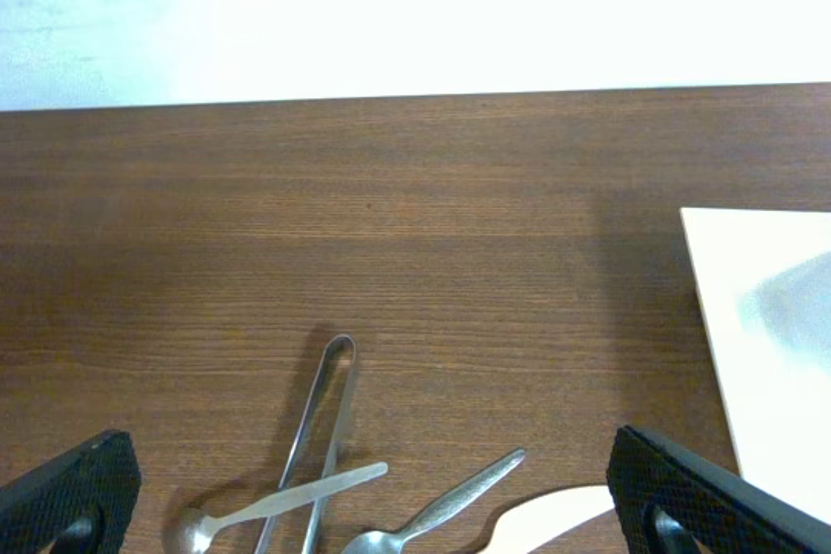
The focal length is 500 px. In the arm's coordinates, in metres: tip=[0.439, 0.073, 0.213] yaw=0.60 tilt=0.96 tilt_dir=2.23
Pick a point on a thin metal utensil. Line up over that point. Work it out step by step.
Thin metal utensil: at (342, 340)
Where the gripper would land: (404, 519)
Offset right in the image: about -0.040 m
Offset up in the image: about 0.110 m
Image right, in the arm's axes = (cos(yaw), sin(yaw)) = (cos(0.60), sin(0.60)) = (0.825, 0.565)
Image up, in the arm's axes = (-sin(yaw), cos(yaw)) = (-0.565, 0.825)
Move = offset right * image right + offset up * image up = -0.040 * (0.825, 0.565) + 0.110 * (-0.565, 0.825) = (-0.095, 0.068) m
New position = tip + move = (0.439, 0.073) + (-0.095, 0.068) = (0.344, 0.141) m
Distance to move = sqrt((-0.095)^2 + 0.068^2) = 0.117 m
Lined up before moving (within 0.02 m)? 0.117 >= 0.02, so no
